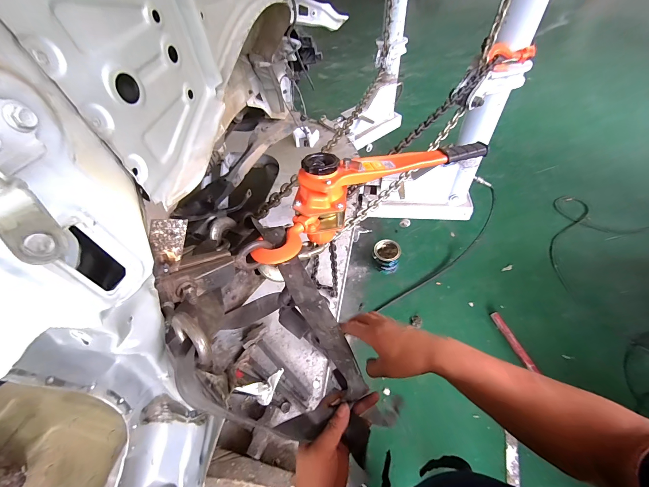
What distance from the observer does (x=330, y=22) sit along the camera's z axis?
0.77m

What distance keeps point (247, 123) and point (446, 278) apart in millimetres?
1390

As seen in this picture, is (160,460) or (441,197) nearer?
(160,460)

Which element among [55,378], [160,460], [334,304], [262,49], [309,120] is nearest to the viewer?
[55,378]

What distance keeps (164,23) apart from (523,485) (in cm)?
171.9

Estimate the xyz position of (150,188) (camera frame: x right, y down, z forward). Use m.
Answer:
(-0.197, -0.062, 0.320)

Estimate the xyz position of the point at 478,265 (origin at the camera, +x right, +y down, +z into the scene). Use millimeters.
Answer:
(960, 136, 1767)

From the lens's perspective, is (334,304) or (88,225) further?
(334,304)

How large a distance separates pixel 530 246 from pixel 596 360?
69.5 centimetres

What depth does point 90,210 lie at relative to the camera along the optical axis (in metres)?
0.26

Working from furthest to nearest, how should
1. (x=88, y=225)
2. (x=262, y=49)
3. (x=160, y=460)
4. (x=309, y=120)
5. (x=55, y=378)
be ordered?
1. (x=309, y=120)
2. (x=262, y=49)
3. (x=160, y=460)
4. (x=55, y=378)
5. (x=88, y=225)

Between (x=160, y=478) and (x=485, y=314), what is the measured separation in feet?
5.34

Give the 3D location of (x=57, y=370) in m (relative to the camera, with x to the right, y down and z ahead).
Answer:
(-0.300, 0.143, 0.318)

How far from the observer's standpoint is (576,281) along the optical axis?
5.394 ft

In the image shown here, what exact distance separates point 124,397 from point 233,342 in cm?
68.2

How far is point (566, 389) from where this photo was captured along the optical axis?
1.132 feet

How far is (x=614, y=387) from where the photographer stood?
52.38 inches

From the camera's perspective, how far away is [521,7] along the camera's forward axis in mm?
913

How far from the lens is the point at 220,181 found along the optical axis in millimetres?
1157

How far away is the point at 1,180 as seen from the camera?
0.532 ft

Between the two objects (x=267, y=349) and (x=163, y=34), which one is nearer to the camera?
(x=163, y=34)

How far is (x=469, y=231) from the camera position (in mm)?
1852

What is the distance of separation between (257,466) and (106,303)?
784mm
